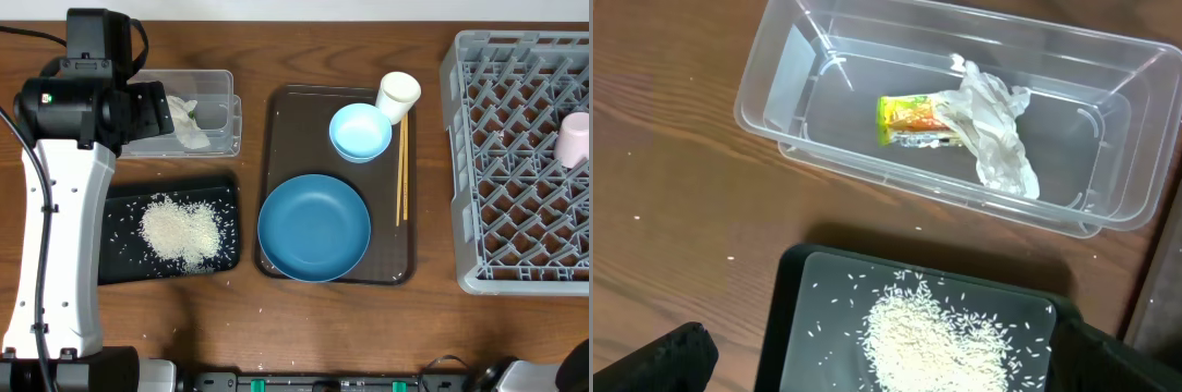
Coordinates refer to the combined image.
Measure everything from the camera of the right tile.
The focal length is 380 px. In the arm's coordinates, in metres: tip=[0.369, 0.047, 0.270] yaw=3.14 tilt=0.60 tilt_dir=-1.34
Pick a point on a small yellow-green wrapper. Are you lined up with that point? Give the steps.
Small yellow-green wrapper: pixel (909, 122)
Spot straight below the gripper: (921, 278)
Gap right in the picture ≈ -0.008 m
Gap up in the picture ≈ 0.148 m
Picture right, in the arm's axes = (cos(yaw), sin(yaw)) = (cos(3.14), sin(3.14)) = (-1.000, 0.002)
Picture up, in the arm's axes = (-sin(yaw), cos(yaw)) = (-0.002, -1.000)
Move = gap right × picture right + gap up × picture up = -0.008 × (-1.000, 0.002) + 0.148 × (-0.002, -1.000) = (0.008, -0.148) m
Target = tip + move = (0.369, 0.047) + (0.008, -0.148) = (0.377, -0.101) m
Length of the move = √(0.008² + (-0.148)²) = 0.148 m
Lined up (within 0.02 m)? 0.148 ≥ 0.02, so no
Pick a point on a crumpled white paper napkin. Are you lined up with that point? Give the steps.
Crumpled white paper napkin: pixel (997, 132)
Spot straight below the gripper: (921, 278)
Gap right in the picture ≈ 0.067 m
Gap up in the picture ≈ 0.125 m
Picture right, in the arm's axes = (cos(yaw), sin(yaw)) = (cos(3.14), sin(3.14)) = (-1.000, 0.002)
Picture up, in the arm's axes = (-sin(yaw), cos(yaw)) = (-0.002, -1.000)
Move = gap right × picture right + gap up × picture up = 0.067 × (-1.000, 0.002) + 0.125 × (-0.002, -1.000) = (-0.067, -0.125) m
Target = tip + move = (0.369, 0.047) + (-0.067, -0.125) = (0.302, -0.078) m
Length of the move = √((-0.067)² + (-0.125)²) = 0.142 m
Lined up (within 0.02 m)? 0.142 ≥ 0.02, so no
